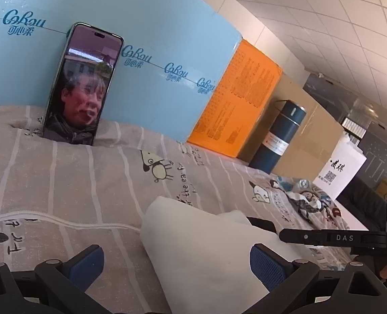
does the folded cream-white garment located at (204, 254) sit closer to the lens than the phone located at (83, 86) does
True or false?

True

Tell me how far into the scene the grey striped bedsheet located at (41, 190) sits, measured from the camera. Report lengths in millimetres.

Roughly 195 mm.

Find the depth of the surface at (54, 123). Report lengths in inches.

It's 11.0 in away.

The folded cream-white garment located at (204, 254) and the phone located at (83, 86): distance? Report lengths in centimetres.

The distance is about 25.2 cm.

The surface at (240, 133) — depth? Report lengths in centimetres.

67.5 cm.

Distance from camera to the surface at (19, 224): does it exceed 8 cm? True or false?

True

